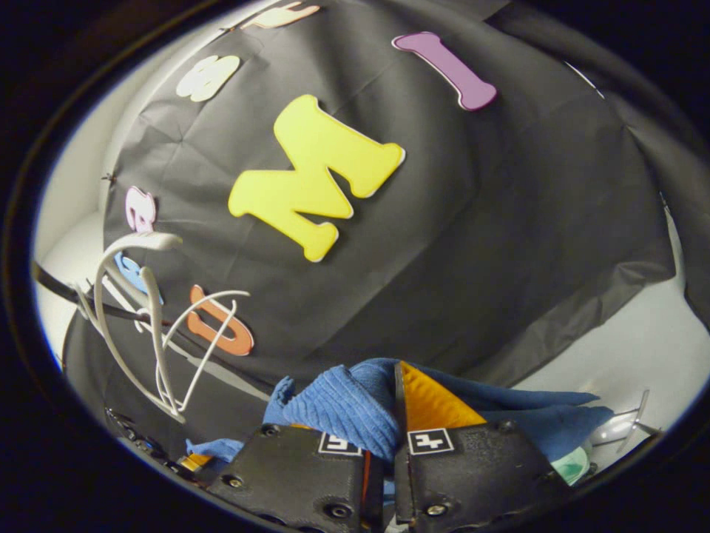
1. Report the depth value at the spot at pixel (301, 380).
812 millimetres
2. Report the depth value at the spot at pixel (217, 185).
485 millimetres
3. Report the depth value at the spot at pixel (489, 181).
445 millimetres
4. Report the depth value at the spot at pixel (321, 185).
457 millimetres
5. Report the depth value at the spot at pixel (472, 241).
520 millimetres
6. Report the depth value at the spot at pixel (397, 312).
616 millimetres
